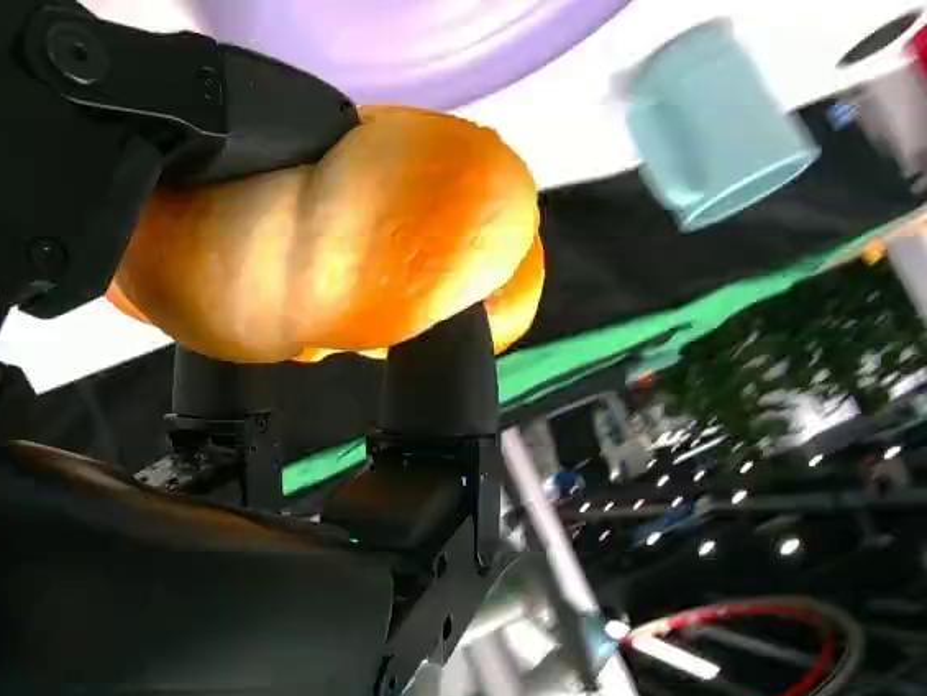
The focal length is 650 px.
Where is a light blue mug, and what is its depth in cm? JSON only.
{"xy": [717, 140], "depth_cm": 35.9}
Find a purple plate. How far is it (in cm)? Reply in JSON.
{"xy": [422, 53], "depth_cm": 26.8}
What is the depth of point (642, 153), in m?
0.387
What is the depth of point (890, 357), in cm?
353.6
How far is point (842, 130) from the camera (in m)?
0.909
